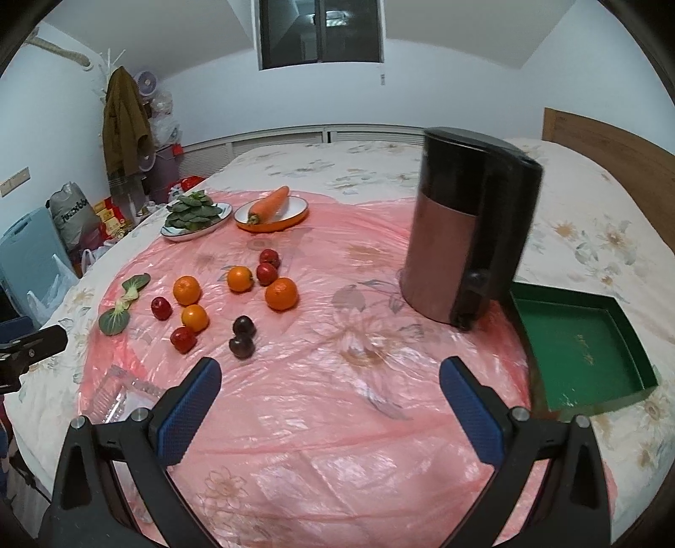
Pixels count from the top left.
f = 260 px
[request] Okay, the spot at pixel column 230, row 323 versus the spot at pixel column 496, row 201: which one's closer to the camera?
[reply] The spot at pixel column 496, row 201 is closest.
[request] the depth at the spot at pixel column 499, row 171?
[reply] The camera is 7.3 inches from the spot at pixel column 499, row 171.
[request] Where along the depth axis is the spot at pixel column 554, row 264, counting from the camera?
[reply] It's roughly 15.5 inches from the lens.
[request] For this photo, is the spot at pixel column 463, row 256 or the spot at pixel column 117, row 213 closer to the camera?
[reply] Closer: the spot at pixel column 463, row 256
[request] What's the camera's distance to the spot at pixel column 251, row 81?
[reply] I'd say 58.5 inches.
